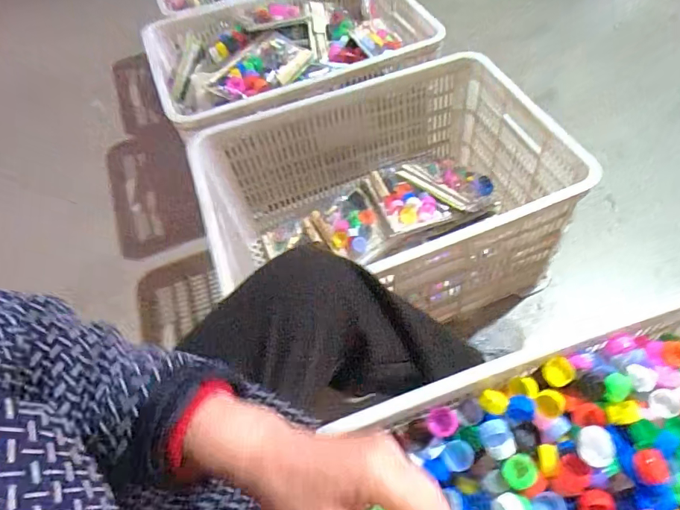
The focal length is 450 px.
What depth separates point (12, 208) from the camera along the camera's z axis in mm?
1207

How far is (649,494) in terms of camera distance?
1.470 ft

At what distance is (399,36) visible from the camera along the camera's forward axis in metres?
0.985

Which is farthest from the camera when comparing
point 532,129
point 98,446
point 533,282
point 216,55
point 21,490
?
point 216,55

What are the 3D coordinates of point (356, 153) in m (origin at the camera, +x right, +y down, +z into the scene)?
(0.038, -0.223, 0.966)

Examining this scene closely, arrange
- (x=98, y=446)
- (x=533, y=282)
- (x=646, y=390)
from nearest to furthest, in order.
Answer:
1. (x=98, y=446)
2. (x=646, y=390)
3. (x=533, y=282)

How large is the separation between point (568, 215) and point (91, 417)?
68.8 cm

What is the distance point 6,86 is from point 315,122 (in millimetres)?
1080

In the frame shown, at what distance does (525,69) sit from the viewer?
139.9 centimetres

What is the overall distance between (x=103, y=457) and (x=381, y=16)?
1000 millimetres

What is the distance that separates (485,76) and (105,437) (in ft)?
2.822

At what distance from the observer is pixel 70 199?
3.946 feet

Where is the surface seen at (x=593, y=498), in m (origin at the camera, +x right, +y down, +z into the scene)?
(0.272, 0.260, 0.459)

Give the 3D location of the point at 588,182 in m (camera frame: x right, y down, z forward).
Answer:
(0.374, -0.109, 0.632)

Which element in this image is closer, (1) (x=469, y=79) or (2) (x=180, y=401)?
(2) (x=180, y=401)

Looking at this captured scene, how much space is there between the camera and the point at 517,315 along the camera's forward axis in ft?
2.799

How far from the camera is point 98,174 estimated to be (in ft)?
4.219

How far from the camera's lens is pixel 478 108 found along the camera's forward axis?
3.019 feet

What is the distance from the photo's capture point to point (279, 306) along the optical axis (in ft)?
1.694

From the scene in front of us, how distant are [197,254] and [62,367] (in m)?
0.706

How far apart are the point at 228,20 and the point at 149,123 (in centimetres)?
41.7

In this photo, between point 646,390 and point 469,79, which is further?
point 469,79

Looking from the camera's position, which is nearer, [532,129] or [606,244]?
[532,129]
